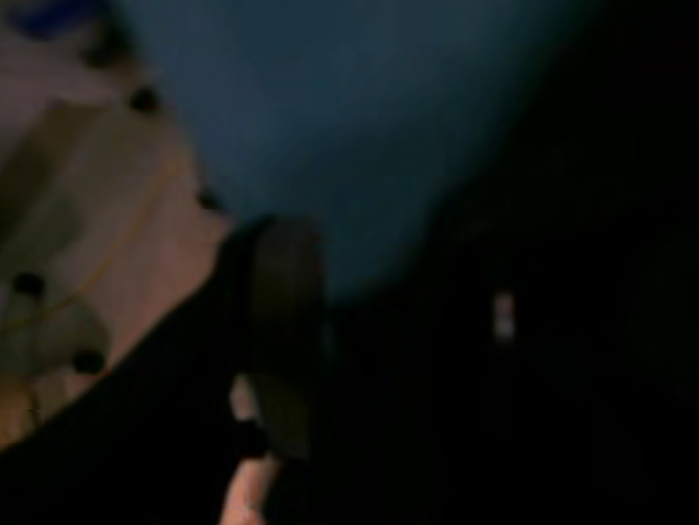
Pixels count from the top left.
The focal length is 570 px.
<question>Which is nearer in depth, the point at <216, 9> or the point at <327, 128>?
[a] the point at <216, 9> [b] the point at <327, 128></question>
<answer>b</answer>
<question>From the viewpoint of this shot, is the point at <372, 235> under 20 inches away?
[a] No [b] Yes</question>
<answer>b</answer>
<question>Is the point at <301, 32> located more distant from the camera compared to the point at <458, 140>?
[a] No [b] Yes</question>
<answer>b</answer>
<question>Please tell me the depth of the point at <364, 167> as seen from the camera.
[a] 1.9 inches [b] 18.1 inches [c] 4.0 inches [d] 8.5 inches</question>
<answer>d</answer>
